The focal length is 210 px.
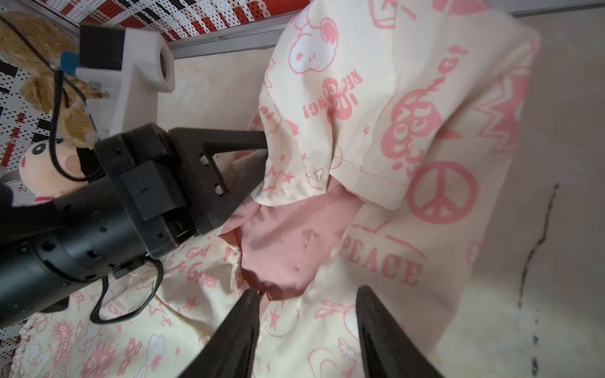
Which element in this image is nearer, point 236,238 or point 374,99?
point 374,99

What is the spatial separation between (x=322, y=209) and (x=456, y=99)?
102 mm

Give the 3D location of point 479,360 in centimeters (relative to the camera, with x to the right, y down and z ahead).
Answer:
(9.5, 8.9, 11.5)

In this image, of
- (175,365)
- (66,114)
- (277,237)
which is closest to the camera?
(277,237)

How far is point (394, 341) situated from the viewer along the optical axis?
65 mm

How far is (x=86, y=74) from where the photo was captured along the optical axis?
0.136 metres

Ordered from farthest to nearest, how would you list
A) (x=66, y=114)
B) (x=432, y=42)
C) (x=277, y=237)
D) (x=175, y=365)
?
(x=66, y=114) > (x=175, y=365) > (x=277, y=237) > (x=432, y=42)

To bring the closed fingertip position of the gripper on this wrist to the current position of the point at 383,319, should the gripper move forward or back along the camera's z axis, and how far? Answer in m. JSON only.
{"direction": "back", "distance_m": 0.022}

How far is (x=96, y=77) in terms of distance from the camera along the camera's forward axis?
0.138 m

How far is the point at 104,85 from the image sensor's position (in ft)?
0.466

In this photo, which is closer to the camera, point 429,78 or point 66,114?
point 429,78

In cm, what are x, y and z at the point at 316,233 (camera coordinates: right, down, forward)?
(0.9, 3.3, 16.1)

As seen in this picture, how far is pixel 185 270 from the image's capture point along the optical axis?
217 millimetres

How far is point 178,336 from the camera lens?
0.202 metres

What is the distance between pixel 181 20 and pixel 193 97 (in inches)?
6.80

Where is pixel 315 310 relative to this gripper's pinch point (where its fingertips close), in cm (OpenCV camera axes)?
(0.6, 1.9, 3.2)

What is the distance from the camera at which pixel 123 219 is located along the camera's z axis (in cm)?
12.8

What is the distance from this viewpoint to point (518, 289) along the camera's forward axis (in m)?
0.112

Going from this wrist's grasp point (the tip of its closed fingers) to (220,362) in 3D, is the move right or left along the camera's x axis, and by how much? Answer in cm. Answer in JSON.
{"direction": "left", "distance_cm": 2.4}

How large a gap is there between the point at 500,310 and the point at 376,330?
95mm

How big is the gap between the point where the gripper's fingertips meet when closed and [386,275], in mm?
41

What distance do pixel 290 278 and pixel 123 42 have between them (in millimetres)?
192

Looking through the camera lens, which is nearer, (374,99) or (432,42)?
(432,42)

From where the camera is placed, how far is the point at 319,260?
154 mm

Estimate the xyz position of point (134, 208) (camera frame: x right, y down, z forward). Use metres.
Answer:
(-0.091, 0.011, 0.114)

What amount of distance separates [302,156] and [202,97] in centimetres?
22.7

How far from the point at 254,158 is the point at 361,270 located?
0.111m
